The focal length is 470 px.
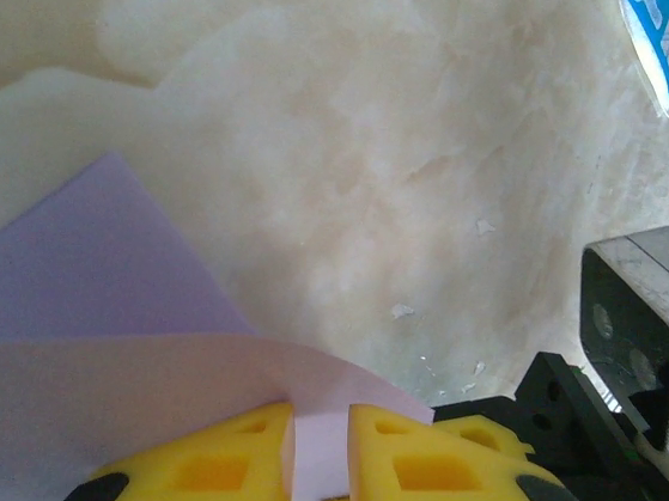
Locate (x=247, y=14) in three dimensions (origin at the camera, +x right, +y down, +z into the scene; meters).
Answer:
(-0.017, -0.045, 0.090)

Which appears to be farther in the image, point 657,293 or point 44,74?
point 657,293

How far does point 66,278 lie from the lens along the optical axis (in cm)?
7.8

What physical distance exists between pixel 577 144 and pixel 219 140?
19.7cm

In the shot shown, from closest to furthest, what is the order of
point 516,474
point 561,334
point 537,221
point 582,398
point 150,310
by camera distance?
point 516,474, point 150,310, point 582,398, point 537,221, point 561,334

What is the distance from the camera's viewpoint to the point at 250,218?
103 mm

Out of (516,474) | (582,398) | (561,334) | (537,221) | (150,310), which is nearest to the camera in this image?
(516,474)

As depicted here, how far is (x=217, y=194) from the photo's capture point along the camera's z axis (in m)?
0.096

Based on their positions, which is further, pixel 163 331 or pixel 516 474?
pixel 163 331

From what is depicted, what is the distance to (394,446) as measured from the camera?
7.3 cm

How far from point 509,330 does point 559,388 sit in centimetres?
7.2

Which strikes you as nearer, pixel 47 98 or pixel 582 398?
pixel 47 98

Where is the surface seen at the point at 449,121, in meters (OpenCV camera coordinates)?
(0.036, -0.040, 0.148)

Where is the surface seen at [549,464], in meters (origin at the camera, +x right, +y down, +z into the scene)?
(0.062, 0.062, 0.136)

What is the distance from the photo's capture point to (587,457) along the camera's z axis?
0.457 ft

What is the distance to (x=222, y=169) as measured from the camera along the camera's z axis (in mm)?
95

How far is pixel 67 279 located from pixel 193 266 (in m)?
0.024

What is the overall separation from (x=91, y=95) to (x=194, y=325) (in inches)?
1.89

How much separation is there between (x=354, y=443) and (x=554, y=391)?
0.113 meters

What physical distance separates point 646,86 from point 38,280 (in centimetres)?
33.0

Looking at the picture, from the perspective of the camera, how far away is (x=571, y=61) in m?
0.199

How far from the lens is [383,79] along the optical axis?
0.122 metres

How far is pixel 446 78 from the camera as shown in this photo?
5.56 inches
